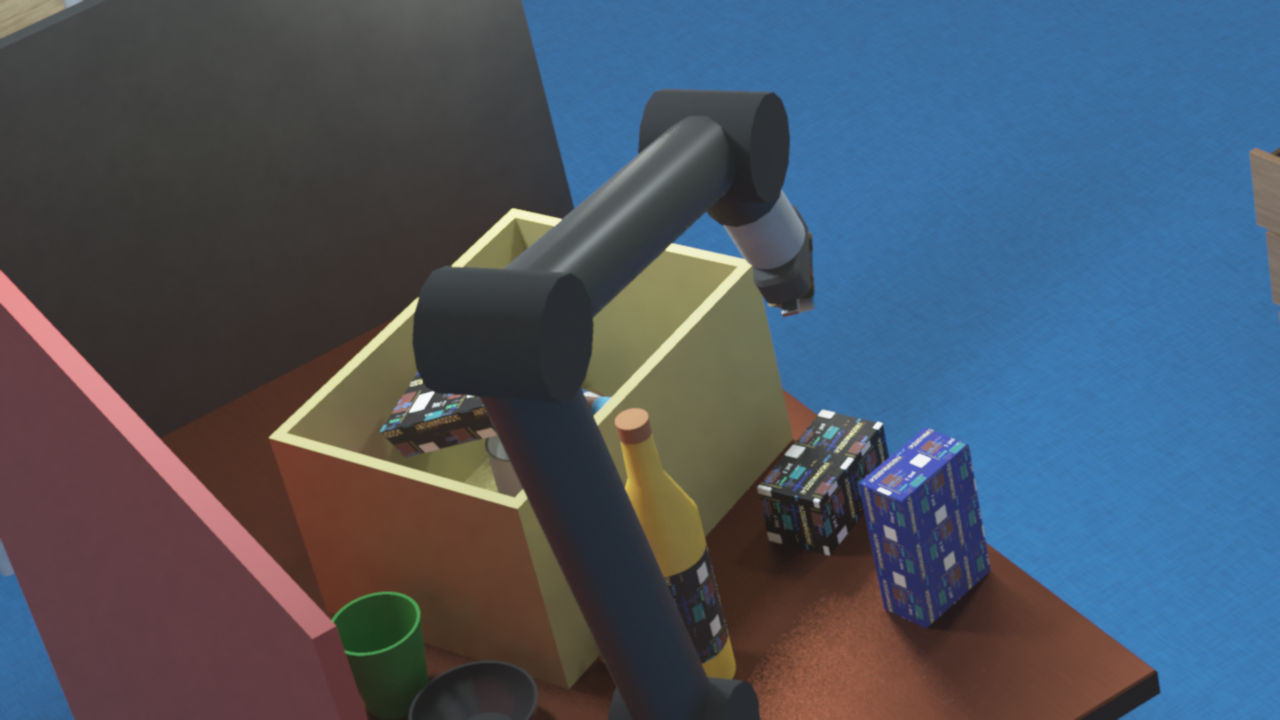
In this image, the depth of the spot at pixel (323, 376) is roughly 3.47 m.
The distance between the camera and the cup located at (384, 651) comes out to 2.93 m.
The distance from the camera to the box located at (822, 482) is 3.04 m.
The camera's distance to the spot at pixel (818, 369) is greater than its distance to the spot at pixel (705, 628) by 1.71 m.
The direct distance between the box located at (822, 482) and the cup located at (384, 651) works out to 0.45 m.
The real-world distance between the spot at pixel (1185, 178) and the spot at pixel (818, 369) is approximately 0.67 m.
